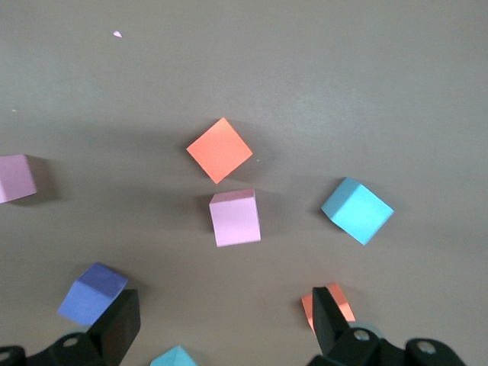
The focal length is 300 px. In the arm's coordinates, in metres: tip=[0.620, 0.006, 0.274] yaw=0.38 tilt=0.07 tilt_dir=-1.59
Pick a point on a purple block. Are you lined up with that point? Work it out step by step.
Purple block: at (232, 209)
Where the gripper would land: (240, 199)
Error right in the image ≈ -0.009 m
Error up in the image ≈ -0.012 m
Image right, in the arm's axes = (cos(yaw), sin(yaw)) = (cos(0.38), sin(0.38)) = (0.929, 0.371)
Image up, in the arm's axes = (-sin(yaw), cos(yaw)) = (-0.371, 0.929)
Move = error right × image right + error up × image up = -0.009 × (0.929, 0.371) + (-0.012) × (-0.371, 0.929) = (-0.004, -0.014) m
New position = tip + move = (0.620, 0.006) + (-0.004, -0.014) = (0.616, -0.008) m
Distance to move = √((-0.004)² + (-0.014)²) = 0.015 m
Lined up (within 0.02 m)? 0.015 < 0.02, so yes
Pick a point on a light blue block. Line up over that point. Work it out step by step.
Light blue block: at (353, 207)
Where the gripper would land: (240, 199)
Error right in the image ≈ 0.146 m
Error up in the image ≈ -0.013 m
Image right, in the arm's axes = (cos(yaw), sin(yaw)) = (cos(0.38), sin(0.38)) = (0.929, 0.371)
Image up, in the arm's axes = (-sin(yaw), cos(yaw)) = (-0.371, 0.929)
Move = error right × image right + error up × image up = 0.146 × (0.929, 0.371) + (-0.013) × (-0.371, 0.929) = (0.140, 0.042) m
New position = tip + move = (0.620, 0.006) + (0.140, 0.042) = (0.760, 0.048) m
Distance to move = √(0.140² + 0.042²) = 0.146 m
Already lined up (within 0.02 m)? 0.146 ≥ 0.02, so no
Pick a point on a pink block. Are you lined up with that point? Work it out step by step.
Pink block: at (17, 184)
Where the gripper would land: (240, 199)
Error right in the image ≈ -0.311 m
Error up in the image ≈ 0.019 m
Image right, in the arm's axes = (cos(yaw), sin(yaw)) = (cos(0.38), sin(0.38)) = (0.929, 0.371)
Image up, in the arm's axes = (-sin(yaw), cos(yaw)) = (-0.371, 0.929)
Move = error right × image right + error up × image up = -0.311 × (0.929, 0.371) + 0.019 × (-0.371, 0.929) = (-0.296, -0.098) m
New position = tip + move = (0.620, 0.006) + (-0.296, -0.098) = (0.324, -0.092) m
Distance to move = √((-0.296)² + (-0.098)²) = 0.312 m
Lined up (within 0.02 m)? 0.312 ≥ 0.02, so no
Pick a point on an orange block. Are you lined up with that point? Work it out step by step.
Orange block: at (219, 150)
Where the gripper would land: (240, 199)
Error right in the image ≈ -0.025 m
Error up in the image ≈ 0.064 m
Image right, in the arm's axes = (cos(yaw), sin(yaw)) = (cos(0.38), sin(0.38)) = (0.929, 0.371)
Image up, in the arm's axes = (-sin(yaw), cos(yaw)) = (-0.371, 0.929)
Move = error right × image right + error up × image up = -0.025 × (0.929, 0.371) + 0.064 × (-0.371, 0.929) = (-0.047, 0.050) m
New position = tip + move = (0.620, 0.006) + (-0.047, 0.050) = (0.573, 0.056) m
Distance to move = √((-0.047)² + 0.050²) = 0.069 m
Lined up (within 0.02 m)? 0.069 ≥ 0.02, so no
